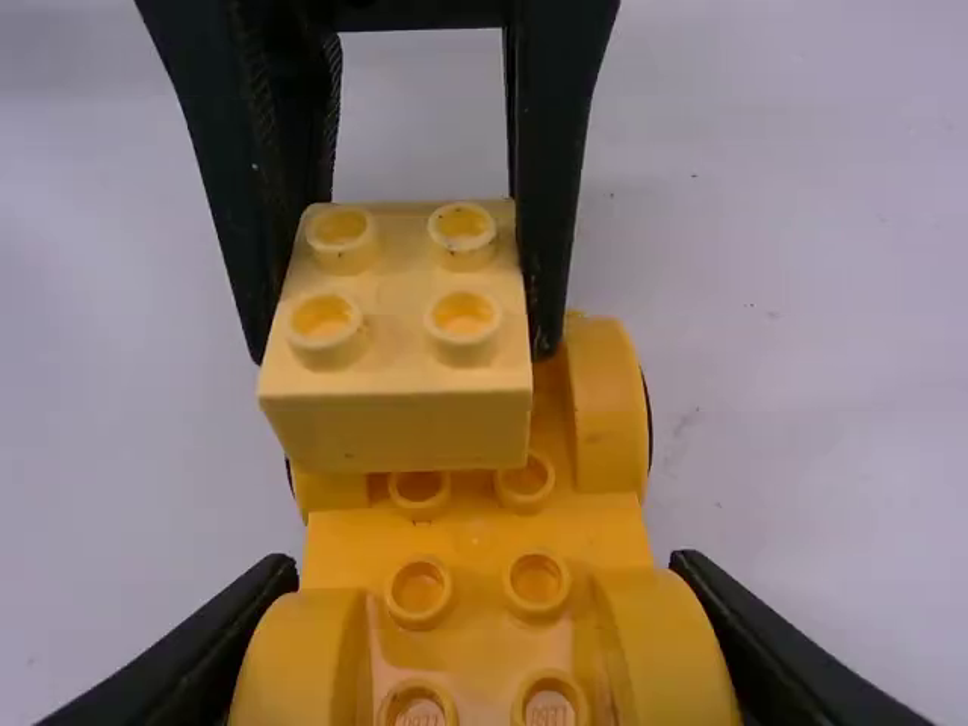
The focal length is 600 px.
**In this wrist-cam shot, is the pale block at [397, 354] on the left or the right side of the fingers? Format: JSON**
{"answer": "left"}

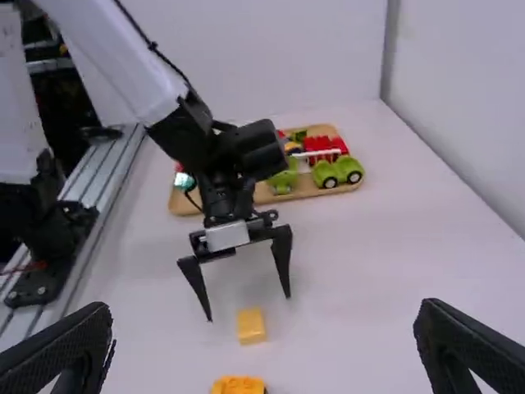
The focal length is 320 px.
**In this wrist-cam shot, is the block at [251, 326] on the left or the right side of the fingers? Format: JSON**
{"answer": "left"}

